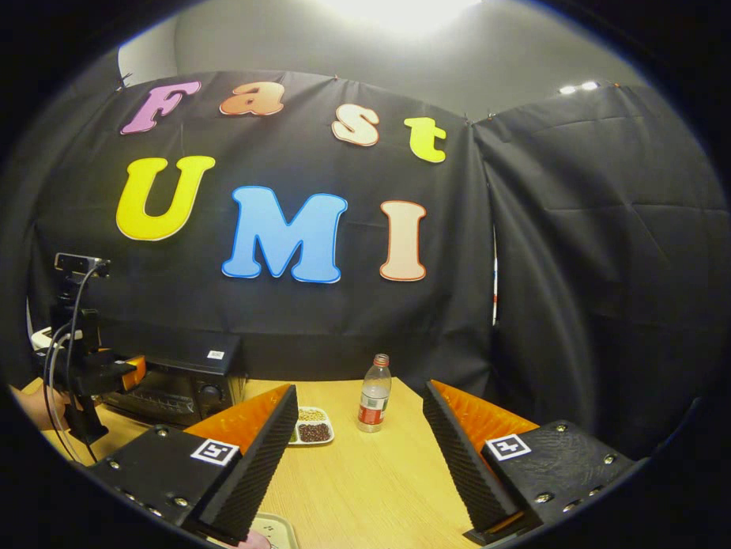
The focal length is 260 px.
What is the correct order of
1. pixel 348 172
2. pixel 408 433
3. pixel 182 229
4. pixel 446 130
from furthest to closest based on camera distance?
pixel 446 130
pixel 348 172
pixel 182 229
pixel 408 433

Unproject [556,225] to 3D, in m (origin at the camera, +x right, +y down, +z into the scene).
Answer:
(0.679, -0.204, 0.694)

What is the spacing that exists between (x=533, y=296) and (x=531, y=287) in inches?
1.41

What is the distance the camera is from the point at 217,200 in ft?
1.937

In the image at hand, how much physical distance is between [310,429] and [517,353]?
77.2cm

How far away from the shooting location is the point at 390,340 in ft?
2.557

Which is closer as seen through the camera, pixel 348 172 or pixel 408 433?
pixel 408 433

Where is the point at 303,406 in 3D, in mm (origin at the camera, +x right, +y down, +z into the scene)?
(-151, 365, 530)

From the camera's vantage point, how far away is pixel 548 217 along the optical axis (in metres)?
0.719

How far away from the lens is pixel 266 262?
2.108 ft

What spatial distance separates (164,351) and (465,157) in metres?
1.245

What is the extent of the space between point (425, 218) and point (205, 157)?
75.2 cm

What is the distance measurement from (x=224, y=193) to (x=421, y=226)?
24.88 inches

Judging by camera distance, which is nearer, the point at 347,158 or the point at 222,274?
the point at 222,274

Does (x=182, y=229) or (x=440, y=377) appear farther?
(x=440, y=377)

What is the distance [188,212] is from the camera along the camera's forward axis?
55.9 cm

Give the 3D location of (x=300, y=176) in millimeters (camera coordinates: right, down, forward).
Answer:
(-188, -330, 678)

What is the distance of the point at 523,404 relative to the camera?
0.705m

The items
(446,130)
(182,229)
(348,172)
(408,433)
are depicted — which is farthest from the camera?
(446,130)

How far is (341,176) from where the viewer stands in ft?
2.379

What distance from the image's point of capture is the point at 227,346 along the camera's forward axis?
444 millimetres

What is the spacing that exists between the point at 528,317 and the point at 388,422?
636 mm

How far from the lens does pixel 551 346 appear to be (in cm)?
67.4
